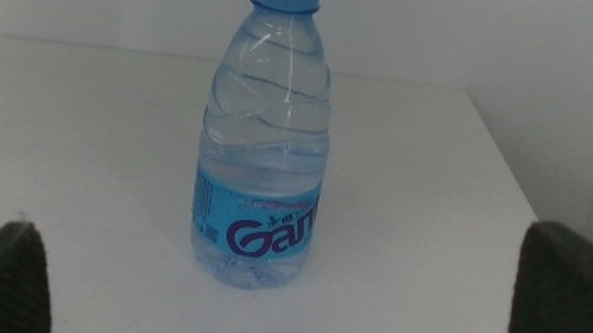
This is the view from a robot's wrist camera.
fingertips to the bottle at pixel <262, 161> along approach axis: 22.3 cm
